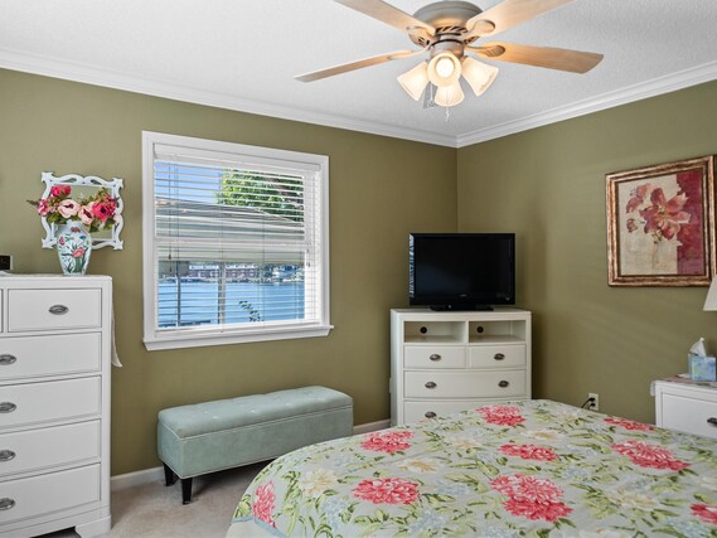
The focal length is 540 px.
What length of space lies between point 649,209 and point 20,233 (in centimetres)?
387

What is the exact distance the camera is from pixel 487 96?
3848 mm

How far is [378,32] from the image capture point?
2.77m

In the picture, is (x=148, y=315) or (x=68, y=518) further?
(x=148, y=315)

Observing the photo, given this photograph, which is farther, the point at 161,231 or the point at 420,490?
the point at 161,231

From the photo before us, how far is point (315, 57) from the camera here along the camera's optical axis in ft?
10.1

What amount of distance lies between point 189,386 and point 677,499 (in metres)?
2.89

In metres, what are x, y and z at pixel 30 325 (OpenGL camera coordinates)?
(-1.59, -0.28, -2.63)

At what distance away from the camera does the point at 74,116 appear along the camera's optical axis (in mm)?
3225

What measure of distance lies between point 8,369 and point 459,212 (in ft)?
12.2

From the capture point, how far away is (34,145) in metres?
3.10

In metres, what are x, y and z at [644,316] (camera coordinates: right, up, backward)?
(1.92, -0.32, -3.67)

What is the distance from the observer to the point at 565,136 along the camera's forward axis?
13.7 ft

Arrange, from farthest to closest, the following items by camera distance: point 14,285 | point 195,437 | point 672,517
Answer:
point 195,437
point 14,285
point 672,517

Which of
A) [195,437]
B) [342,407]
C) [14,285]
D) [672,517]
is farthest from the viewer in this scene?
[342,407]

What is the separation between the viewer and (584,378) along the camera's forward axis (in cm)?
403

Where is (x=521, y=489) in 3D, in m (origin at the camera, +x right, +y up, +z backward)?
(0.48, -0.65, -1.60)

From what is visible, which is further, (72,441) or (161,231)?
(161,231)

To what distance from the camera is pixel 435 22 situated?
2.08 m

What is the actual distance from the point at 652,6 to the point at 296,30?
5.54 ft

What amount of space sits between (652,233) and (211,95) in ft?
10.1

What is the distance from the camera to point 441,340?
426 cm

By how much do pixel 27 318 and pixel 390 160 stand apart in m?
2.96
